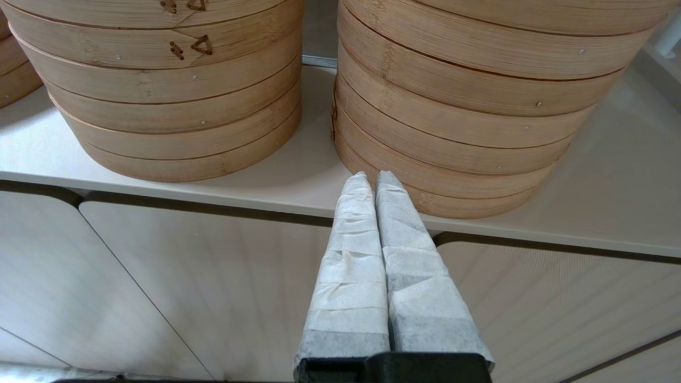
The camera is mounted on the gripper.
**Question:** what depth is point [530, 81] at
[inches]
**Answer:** Its depth is about 8.5 in.

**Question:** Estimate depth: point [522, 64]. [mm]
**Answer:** Maybe 210 mm.

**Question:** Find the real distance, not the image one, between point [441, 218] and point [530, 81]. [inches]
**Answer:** I'd say 5.7 in.

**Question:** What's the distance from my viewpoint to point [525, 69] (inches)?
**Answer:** It's 8.3 in away.

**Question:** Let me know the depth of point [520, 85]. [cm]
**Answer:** It's about 22.0 cm away.

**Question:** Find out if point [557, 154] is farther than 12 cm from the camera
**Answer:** yes

